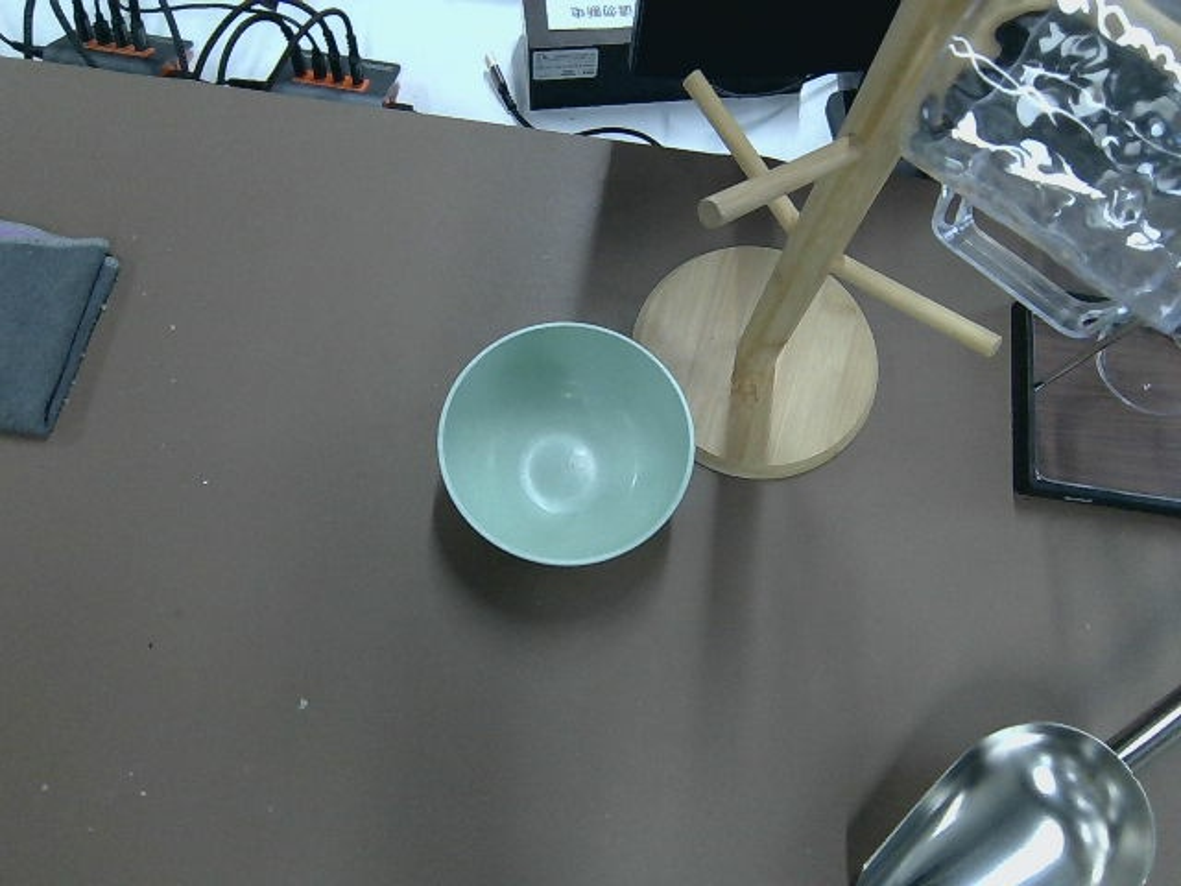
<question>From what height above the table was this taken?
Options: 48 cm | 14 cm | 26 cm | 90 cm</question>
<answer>48 cm</answer>
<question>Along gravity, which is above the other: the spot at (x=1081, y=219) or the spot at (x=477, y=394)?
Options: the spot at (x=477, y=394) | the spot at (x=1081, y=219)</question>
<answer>the spot at (x=1081, y=219)</answer>
